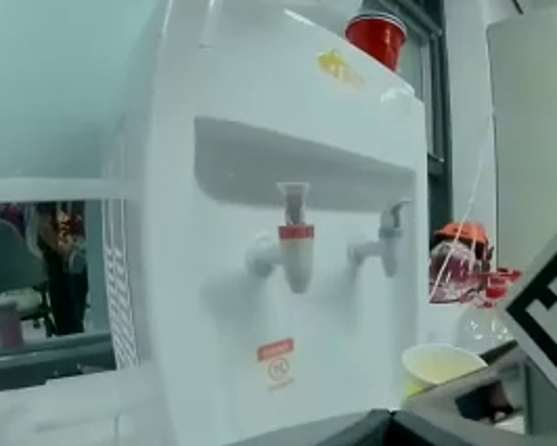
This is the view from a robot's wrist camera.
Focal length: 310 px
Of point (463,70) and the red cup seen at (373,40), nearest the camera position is the red cup seen at (373,40).
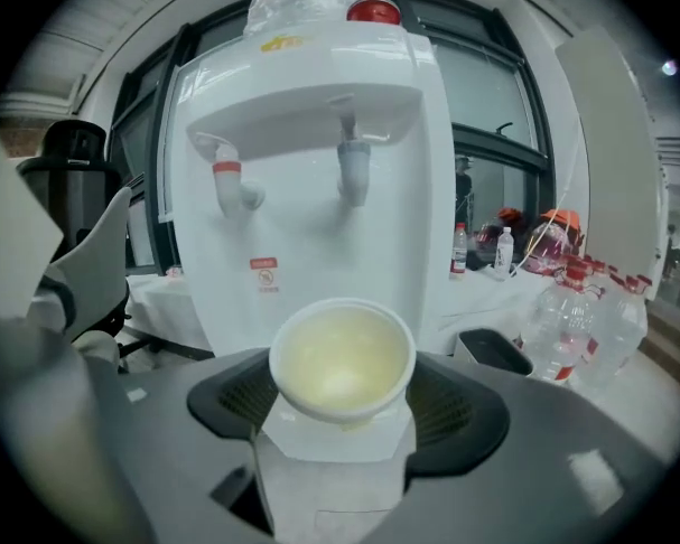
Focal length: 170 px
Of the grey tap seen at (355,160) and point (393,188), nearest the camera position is the grey tap seen at (355,160).
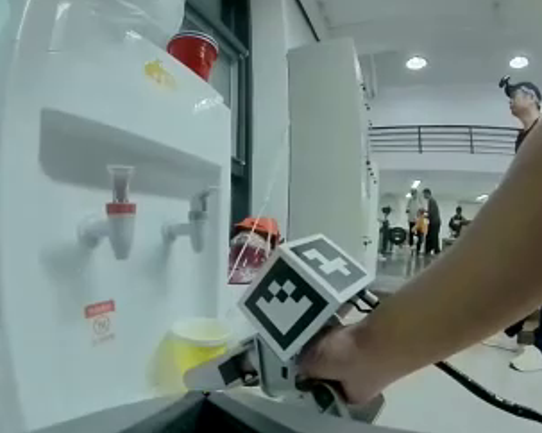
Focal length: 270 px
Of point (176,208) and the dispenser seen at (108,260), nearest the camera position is the dispenser seen at (108,260).
